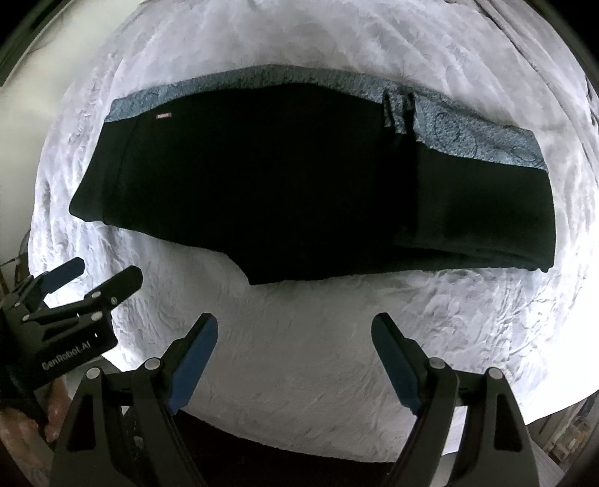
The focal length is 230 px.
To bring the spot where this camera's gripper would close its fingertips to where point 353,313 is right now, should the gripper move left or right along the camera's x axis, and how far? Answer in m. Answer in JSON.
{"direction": "right", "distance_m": 0.048}

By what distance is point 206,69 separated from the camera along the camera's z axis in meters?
0.21

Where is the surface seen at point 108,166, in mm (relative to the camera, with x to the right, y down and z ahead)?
(-250, -120, 216)

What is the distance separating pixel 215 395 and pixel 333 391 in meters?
0.12

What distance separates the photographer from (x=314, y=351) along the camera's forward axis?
18.5 cm

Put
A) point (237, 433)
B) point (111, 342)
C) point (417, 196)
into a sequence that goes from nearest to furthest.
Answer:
1. point (111, 342)
2. point (417, 196)
3. point (237, 433)

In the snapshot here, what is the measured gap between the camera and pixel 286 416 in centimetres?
17.9

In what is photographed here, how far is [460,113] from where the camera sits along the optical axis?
0.506 ft

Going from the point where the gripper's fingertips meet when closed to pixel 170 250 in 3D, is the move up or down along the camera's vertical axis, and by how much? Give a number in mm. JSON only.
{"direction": "up", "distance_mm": 42}

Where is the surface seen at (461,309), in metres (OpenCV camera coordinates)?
(0.155, 0.050, 0.170)

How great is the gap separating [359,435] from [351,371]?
76mm

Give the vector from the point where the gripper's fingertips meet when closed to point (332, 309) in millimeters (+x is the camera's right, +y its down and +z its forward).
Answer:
(30, 9, 59)

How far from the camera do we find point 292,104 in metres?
0.18

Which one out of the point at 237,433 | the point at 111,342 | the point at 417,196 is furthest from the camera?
the point at 237,433

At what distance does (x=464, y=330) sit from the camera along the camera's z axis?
16.5 cm

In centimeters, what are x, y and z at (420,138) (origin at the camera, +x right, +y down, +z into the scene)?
(10.5, -9.8, 15.4)

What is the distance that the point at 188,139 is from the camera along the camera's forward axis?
197 mm

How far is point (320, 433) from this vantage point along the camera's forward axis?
17.3cm

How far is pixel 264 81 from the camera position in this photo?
7.22 inches

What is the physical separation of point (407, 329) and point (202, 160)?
9.59 inches

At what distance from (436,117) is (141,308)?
35.5 centimetres

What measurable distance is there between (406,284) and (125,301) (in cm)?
30.0

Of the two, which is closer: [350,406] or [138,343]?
[350,406]

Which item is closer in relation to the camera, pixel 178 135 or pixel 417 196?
pixel 417 196

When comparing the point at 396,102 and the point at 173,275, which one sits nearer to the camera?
the point at 396,102

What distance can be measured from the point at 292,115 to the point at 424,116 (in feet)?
0.39

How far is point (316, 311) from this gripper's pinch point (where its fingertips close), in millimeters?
64
